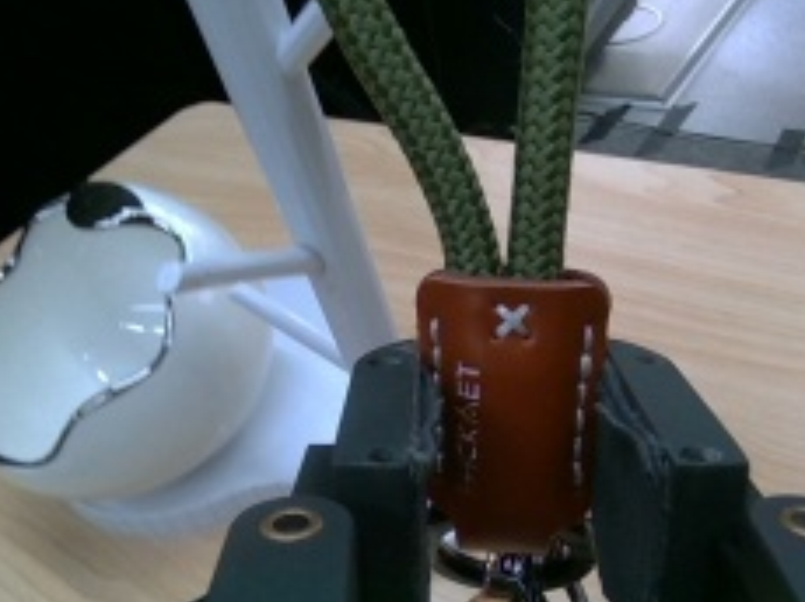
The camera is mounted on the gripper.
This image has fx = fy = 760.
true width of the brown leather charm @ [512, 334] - 1.8 cm
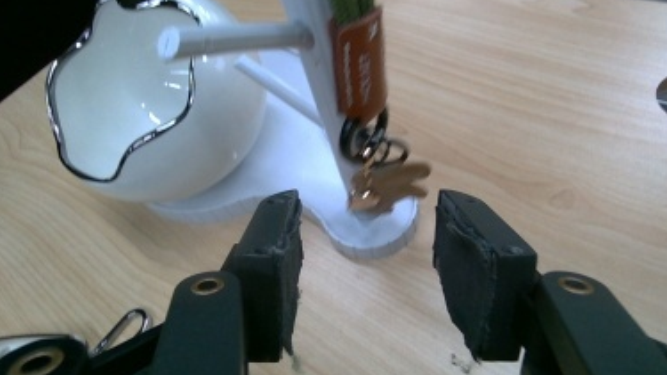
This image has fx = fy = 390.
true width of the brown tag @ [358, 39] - 1.7 cm
